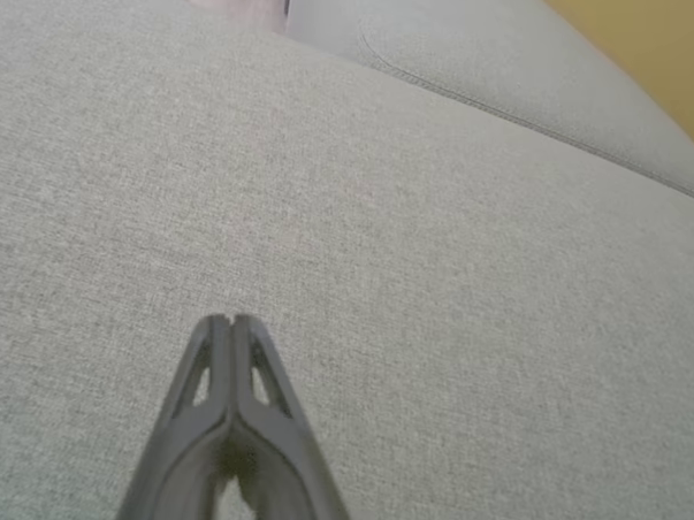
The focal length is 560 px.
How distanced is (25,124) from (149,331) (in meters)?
0.111

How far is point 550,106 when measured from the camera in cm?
71.5

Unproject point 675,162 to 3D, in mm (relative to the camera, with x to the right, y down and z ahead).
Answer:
(392, -117, 774)

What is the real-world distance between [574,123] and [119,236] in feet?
2.110

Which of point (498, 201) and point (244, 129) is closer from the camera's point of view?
point (244, 129)

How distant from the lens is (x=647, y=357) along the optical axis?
28.1cm

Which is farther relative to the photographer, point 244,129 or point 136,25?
point 136,25

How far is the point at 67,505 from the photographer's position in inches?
5.11

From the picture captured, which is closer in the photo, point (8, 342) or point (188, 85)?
point (8, 342)

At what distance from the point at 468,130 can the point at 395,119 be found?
0.065 meters

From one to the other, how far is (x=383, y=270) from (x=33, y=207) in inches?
5.50

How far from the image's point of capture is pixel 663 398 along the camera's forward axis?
26.5 centimetres

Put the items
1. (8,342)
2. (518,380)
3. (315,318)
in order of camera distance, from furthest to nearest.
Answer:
(518,380), (315,318), (8,342)

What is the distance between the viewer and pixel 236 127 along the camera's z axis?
0.275 m

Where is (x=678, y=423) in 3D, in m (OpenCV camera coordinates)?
(0.135, 0.068, 0.258)

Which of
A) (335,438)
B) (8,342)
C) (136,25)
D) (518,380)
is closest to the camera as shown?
(8,342)

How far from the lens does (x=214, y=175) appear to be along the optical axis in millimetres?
239

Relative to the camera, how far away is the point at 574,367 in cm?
25.2

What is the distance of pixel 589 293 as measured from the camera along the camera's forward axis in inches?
11.75

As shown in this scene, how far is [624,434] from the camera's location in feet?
0.782

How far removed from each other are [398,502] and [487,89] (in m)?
0.589

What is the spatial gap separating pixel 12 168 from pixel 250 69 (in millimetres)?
178

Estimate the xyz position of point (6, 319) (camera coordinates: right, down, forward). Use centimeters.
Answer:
(-10.1, 1.7, 15.1)
